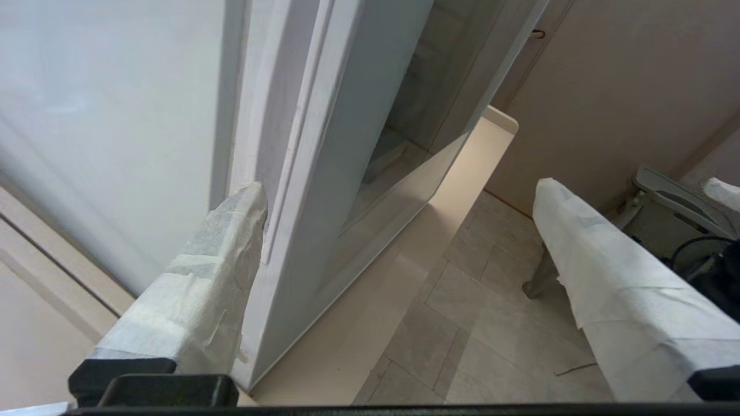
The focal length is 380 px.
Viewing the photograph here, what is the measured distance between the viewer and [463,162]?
0.729 metres

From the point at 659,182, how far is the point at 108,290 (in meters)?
1.675

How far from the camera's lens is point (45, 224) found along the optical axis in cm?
32.7

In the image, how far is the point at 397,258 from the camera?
0.474 m

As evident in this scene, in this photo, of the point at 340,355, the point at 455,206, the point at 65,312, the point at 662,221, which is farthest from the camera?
the point at 662,221

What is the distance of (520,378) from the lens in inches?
56.33

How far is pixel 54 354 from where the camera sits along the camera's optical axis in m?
0.281

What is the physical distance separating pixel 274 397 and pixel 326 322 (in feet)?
0.283

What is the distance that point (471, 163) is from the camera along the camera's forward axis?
736mm

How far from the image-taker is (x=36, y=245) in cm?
31.9

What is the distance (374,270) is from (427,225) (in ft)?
0.442

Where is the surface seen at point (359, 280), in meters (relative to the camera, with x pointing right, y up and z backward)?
(-0.011, -0.077, -0.429)

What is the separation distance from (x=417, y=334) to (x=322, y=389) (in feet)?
3.960

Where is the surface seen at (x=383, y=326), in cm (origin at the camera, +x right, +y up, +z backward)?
(1.5, -12.0, -39.8)

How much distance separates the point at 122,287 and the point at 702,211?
5.389ft

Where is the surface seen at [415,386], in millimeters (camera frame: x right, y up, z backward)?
(165, -611, -1321)

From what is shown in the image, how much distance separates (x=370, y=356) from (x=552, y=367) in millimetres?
1420

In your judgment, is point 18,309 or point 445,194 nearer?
point 18,309

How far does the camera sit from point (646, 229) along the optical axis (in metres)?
1.377

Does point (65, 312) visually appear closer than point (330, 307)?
Yes

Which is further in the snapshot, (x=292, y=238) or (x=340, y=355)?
(x=340, y=355)

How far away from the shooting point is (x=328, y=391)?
1.081ft

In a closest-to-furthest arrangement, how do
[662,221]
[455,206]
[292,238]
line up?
1. [292,238]
2. [455,206]
3. [662,221]
